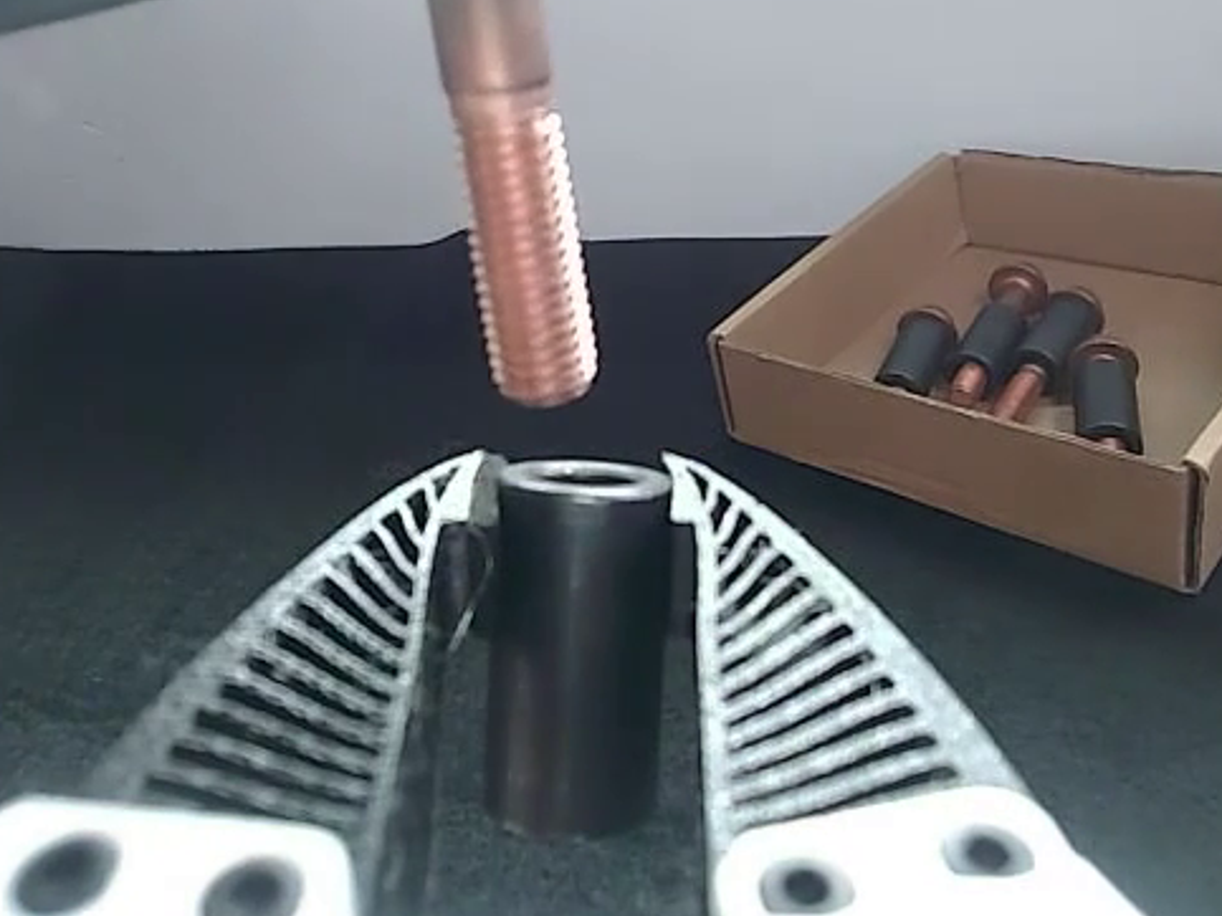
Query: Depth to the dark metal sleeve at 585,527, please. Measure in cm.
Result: 12.1 cm
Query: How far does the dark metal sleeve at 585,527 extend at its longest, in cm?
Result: 4.0 cm
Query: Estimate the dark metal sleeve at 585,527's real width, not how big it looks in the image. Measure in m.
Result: 0.019 m
